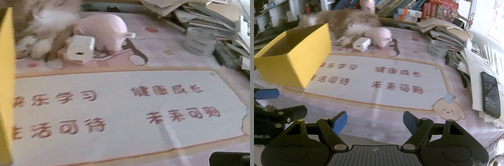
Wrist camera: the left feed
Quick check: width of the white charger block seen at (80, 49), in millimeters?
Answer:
47 millimeters
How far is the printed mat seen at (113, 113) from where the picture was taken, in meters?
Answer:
0.34 meters
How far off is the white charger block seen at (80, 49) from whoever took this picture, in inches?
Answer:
16 inches
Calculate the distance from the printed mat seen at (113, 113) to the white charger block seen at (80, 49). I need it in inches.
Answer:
6 inches
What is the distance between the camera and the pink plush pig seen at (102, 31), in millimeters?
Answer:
444 millimeters
